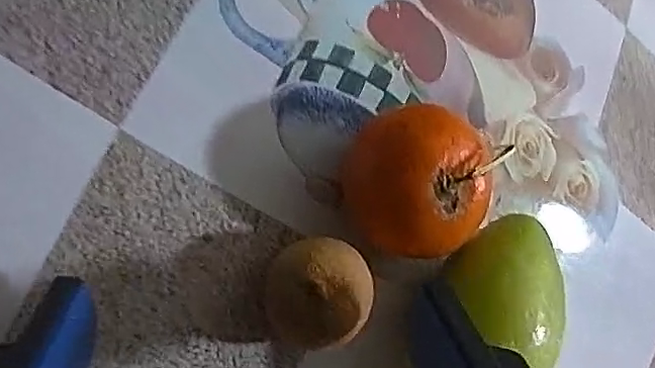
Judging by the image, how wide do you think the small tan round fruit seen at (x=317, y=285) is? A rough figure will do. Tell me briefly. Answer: About 25 mm.
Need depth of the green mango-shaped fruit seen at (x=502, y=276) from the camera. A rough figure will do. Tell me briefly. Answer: 134 mm from the camera.
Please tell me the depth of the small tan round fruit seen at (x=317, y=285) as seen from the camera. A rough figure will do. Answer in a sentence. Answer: The depth is 130 mm.
